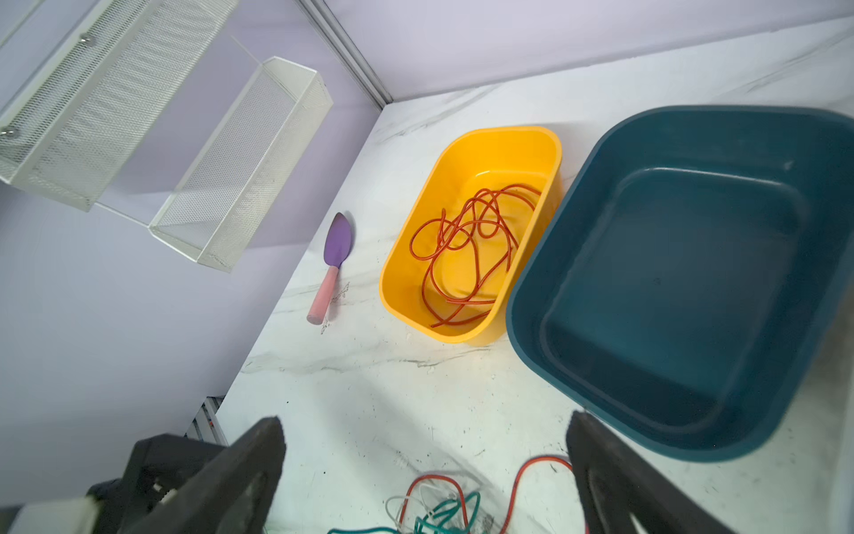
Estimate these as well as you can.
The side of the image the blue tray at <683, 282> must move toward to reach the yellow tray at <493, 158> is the left.
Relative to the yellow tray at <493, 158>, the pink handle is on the left in the image.
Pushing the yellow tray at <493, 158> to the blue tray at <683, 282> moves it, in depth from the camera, closer
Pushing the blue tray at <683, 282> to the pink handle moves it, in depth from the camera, farther
